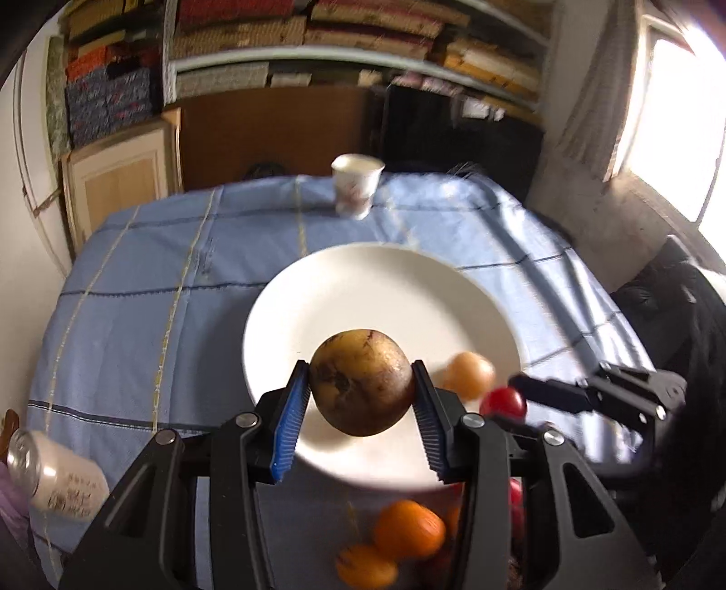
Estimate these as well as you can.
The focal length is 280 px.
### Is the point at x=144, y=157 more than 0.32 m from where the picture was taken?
Yes.

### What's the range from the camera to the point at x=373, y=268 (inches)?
12.5 in.

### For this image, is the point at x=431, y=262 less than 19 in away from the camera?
Yes.

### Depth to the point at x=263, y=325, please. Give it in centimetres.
23.2 cm.

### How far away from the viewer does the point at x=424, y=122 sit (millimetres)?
1001 mm.

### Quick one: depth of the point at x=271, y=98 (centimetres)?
86.5 cm.

